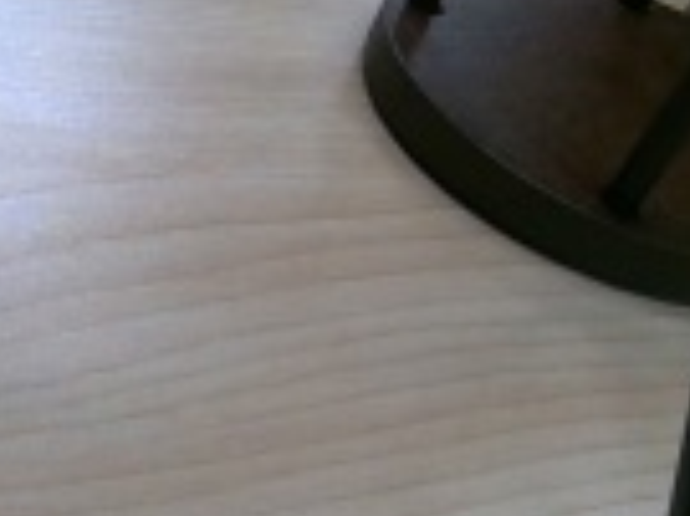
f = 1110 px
Q1. Would you say pixel (63, 380) or pixel (299, 222) is farther from the camera?
A1. pixel (299, 222)

Q2. Depth of pixel (569, 99) from the viewer? Report lengths in millimeters. Digits only.
A2. 244

Q3. Compared with pixel (63, 309), is pixel (585, 401) farther from the camera?
A3. yep

Q4. If I'm looking through this camera, how far away is pixel (319, 242)? Report lengths in millimeters. Digits only.
A4. 198

